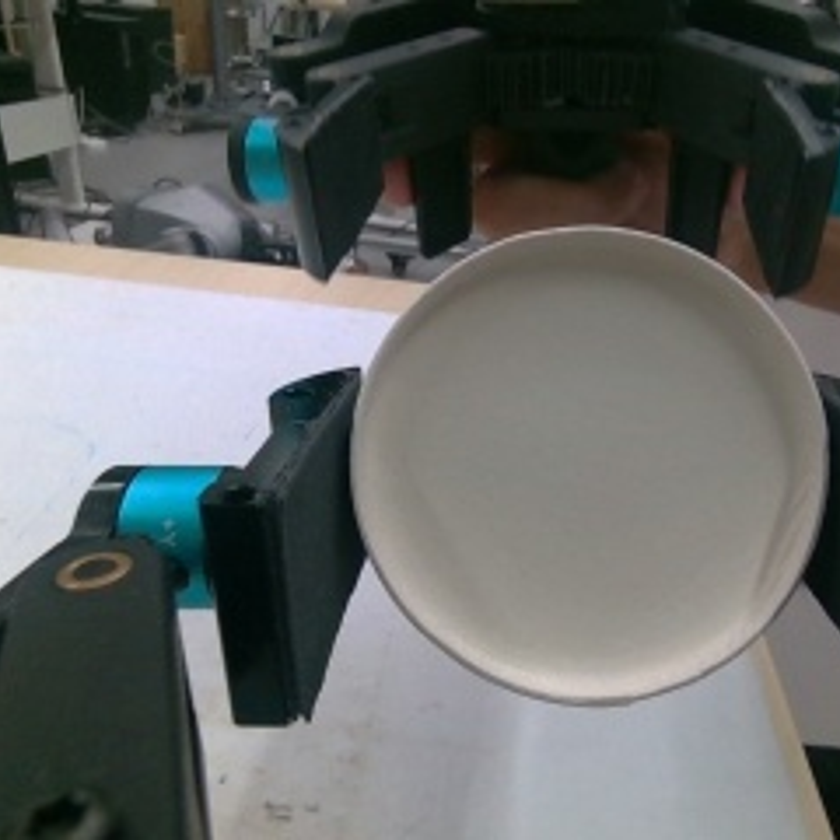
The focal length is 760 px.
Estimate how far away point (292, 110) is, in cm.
14.9
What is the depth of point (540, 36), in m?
0.176
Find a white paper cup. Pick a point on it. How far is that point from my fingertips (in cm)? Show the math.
Where the fingertips would meet: pixel (572, 470), depth ≈ 11.4 cm
White paper cup: pixel (593, 428), depth ≈ 8.6 cm
Ahead = object depth - fingertip depth = 8.6 - 11.4 = -2.8 cm
Right of the fingertips ≈ 0.0 cm
Down from the fingertips ≈ -0.6 cm
Total distance = sqrt(ahead^2 + right^2 + down^2) = sqrt((-2.8)^2 + 0.0^2 + (-0.6)^2) = 2.9 cm
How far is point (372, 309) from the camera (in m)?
0.563
